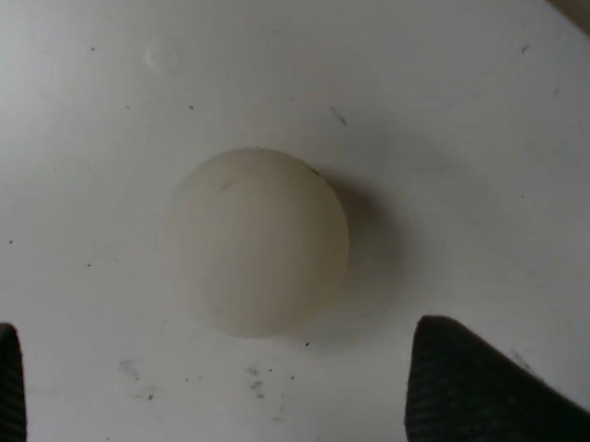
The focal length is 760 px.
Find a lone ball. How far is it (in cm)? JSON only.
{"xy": [259, 241], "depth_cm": 15.0}
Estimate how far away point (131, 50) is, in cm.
19.5
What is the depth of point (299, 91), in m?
0.18
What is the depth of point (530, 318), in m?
0.17
